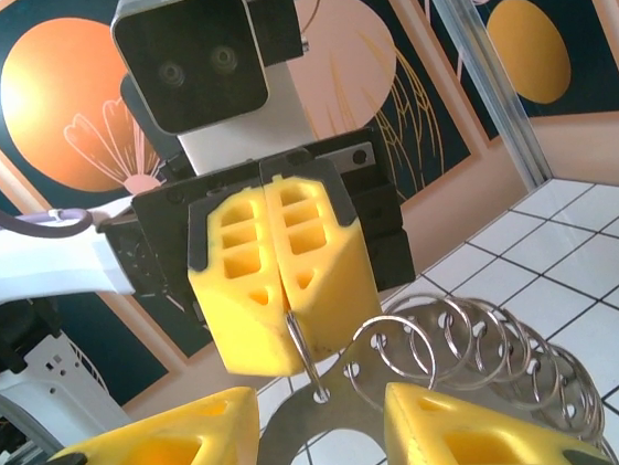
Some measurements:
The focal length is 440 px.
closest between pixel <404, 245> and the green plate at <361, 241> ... not found
farther of pixel <88, 256> and the flat plate at <323, 446> ... the flat plate at <323, 446>
